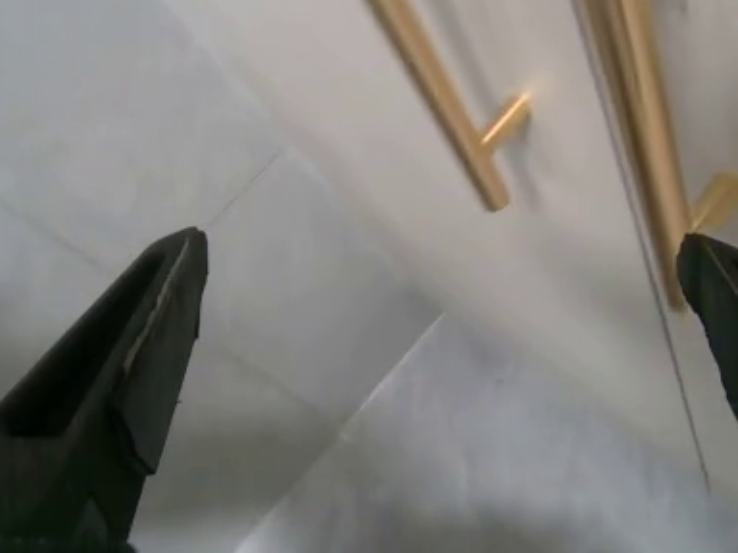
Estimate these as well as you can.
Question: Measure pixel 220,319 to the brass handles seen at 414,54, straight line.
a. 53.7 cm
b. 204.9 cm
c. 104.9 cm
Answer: a

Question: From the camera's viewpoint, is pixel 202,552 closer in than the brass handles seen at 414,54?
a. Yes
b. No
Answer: b

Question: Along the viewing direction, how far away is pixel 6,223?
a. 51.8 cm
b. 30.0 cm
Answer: a

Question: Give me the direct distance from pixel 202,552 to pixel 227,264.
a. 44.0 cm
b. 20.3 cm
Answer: a

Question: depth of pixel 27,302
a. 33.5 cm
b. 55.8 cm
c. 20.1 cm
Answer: b

